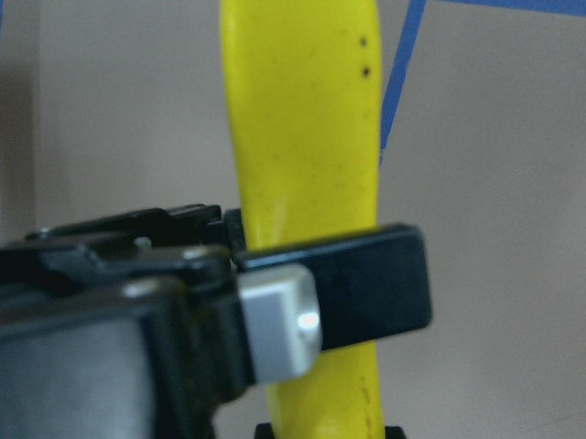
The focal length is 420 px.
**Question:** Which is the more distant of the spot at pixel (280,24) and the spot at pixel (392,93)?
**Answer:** the spot at pixel (392,93)

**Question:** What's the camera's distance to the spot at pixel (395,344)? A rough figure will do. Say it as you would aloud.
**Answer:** thirty centimetres

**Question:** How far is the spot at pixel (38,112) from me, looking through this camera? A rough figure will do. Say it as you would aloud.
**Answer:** forty-one centimetres

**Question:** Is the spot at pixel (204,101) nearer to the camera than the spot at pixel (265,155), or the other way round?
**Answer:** the spot at pixel (265,155)

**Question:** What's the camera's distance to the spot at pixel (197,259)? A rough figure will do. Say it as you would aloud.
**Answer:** seven centimetres

